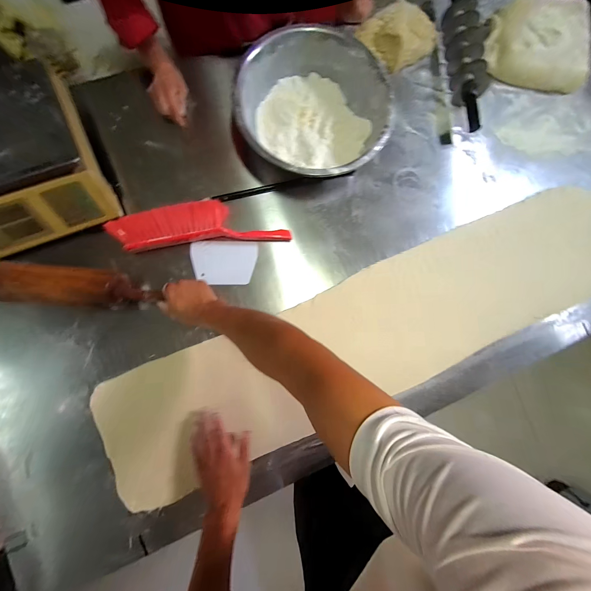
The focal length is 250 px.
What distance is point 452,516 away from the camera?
0.142 m

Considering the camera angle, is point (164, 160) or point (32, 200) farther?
point (164, 160)

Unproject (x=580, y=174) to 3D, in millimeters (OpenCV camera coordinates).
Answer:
(843, -359, 740)

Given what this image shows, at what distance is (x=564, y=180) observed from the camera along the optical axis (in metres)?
0.748

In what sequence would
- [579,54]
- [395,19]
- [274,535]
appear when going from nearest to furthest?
[395,19] < [579,54] < [274,535]

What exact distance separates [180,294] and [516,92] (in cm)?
107.9

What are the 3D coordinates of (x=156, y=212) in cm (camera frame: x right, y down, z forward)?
(-29.8, -17.7, 53.6)

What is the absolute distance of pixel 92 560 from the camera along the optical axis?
1369 millimetres

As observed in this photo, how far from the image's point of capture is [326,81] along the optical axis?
0.646m

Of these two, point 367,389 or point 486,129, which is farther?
point 486,129

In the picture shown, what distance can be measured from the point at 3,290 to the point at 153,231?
300mm

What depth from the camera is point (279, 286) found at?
586 millimetres

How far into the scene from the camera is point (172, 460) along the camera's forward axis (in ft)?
1.786

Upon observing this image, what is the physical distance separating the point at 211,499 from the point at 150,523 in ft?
0.625

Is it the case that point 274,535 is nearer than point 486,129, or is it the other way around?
point 486,129

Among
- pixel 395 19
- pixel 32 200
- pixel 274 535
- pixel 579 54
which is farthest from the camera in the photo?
pixel 274 535

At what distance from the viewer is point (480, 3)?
75.4cm

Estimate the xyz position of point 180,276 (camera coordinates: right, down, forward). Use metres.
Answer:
(-0.268, -0.045, 0.585)

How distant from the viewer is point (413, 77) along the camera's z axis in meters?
0.692

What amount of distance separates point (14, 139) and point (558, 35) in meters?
1.421

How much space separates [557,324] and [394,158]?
0.615 metres

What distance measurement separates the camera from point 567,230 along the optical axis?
26.77 inches

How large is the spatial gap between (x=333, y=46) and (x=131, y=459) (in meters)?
1.048
